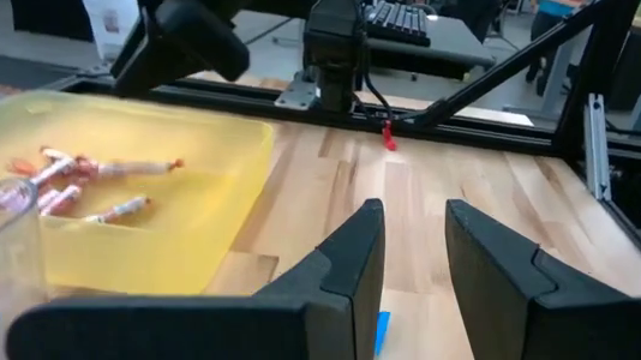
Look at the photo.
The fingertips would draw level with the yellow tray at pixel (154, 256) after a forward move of fourteen centimetres.
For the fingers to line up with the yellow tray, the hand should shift seventeen centimetres to the left.
